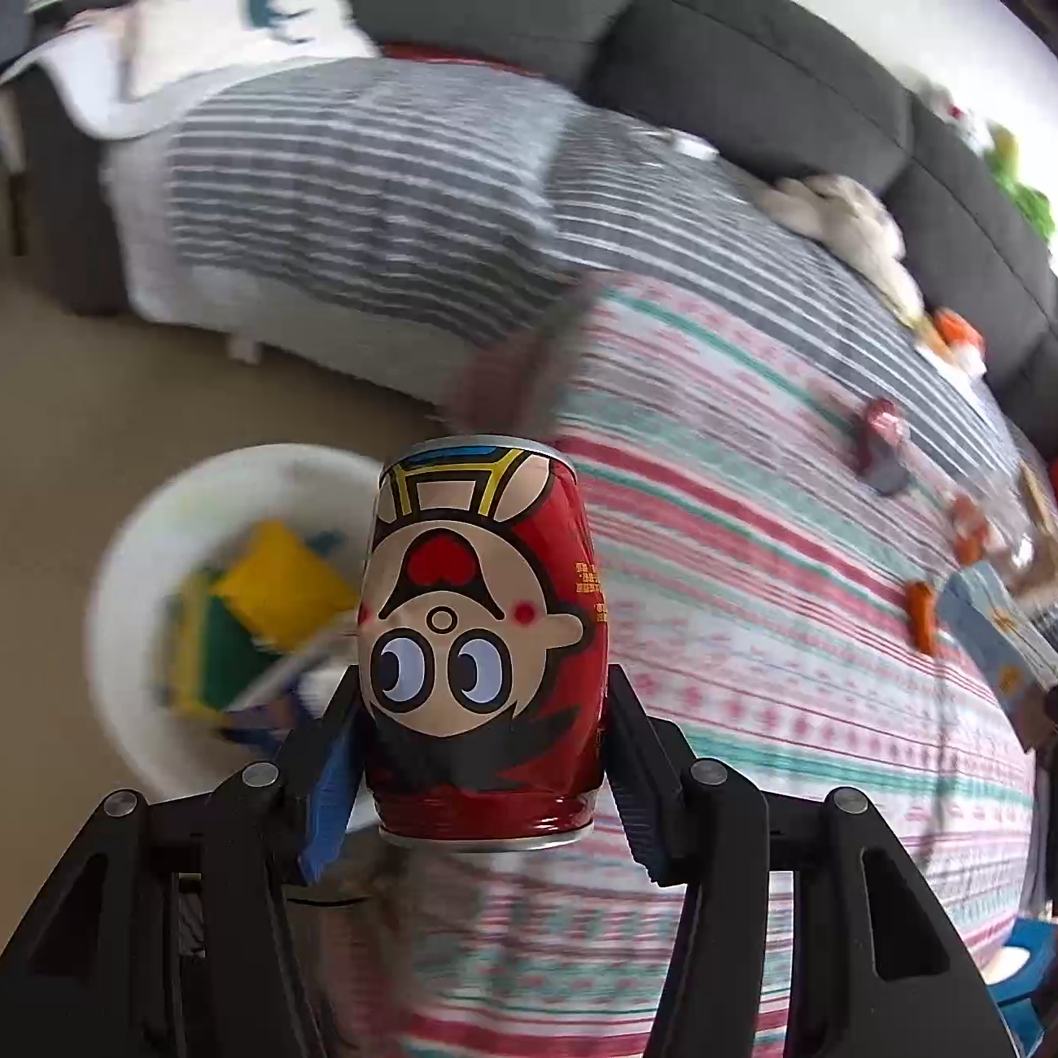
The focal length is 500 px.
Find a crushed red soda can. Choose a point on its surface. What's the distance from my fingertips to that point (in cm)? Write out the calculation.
Where the fingertips would meet: at (486, 678), depth ≈ 13.1 cm
Crushed red soda can: at (483, 611), depth ≈ 8.9 cm
Forward = object depth − fingertip depth = 8.9 − 13.1 = -4.2 cm
Right of the fingertips ≈ -0.1 cm
Down from the fingertips ≈ -2.3 cm
Total distance = √(forward² + right² + down²) = √((-4.2)² + (-0.1)² + (-2.3)²) = 4.8 cm
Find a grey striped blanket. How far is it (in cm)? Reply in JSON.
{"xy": [428, 192], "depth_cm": 35.8}
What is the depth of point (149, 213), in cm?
38.1
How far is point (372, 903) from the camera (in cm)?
29.0
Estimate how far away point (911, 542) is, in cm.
33.6
